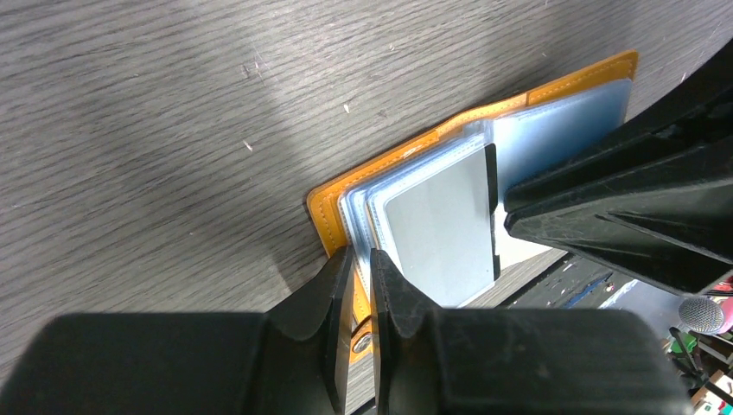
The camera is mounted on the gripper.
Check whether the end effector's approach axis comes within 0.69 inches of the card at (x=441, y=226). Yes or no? No
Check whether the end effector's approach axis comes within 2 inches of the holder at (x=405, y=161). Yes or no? Yes
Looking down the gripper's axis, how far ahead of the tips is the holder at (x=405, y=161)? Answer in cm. Around 2.4 centimeters
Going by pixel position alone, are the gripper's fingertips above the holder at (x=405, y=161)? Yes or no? No
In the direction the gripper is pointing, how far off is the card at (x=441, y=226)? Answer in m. Around 0.013 meters
